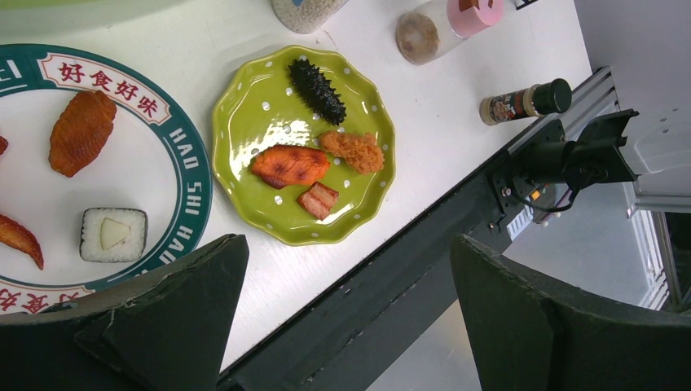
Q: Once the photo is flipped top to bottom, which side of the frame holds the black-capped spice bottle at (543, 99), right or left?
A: Right.
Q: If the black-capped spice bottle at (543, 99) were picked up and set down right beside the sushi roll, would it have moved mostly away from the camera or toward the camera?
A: Toward the camera.
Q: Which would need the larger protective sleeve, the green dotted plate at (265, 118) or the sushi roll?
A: The green dotted plate.
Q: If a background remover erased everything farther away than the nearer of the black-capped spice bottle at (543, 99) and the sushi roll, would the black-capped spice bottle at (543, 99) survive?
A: No.
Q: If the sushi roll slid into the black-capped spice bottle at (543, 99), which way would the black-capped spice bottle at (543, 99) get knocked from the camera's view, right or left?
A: Right.
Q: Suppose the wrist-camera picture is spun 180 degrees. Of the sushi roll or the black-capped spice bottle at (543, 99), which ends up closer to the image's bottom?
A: The black-capped spice bottle.
